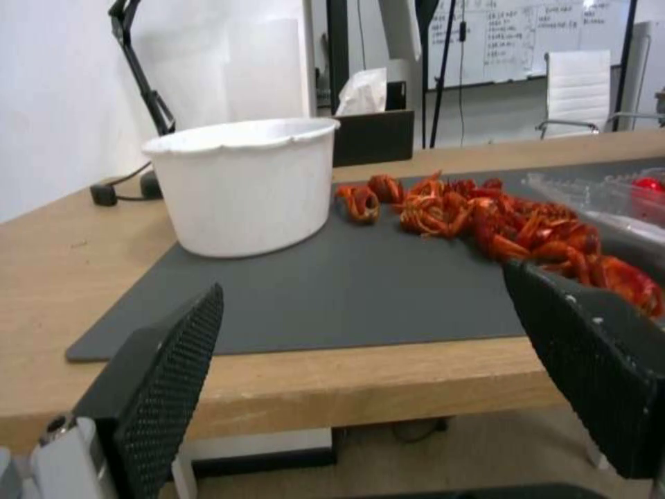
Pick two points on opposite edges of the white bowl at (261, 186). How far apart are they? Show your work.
Physical size ≈ 17.9 cm
Opposite edges: (164, 196), (331, 180)
Size in pixels = sqrt((331 - 164)^2 + (196 - 180)^2) = 168 px
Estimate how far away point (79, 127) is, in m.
0.752
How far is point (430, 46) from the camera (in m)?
2.390
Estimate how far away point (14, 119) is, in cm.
74.2
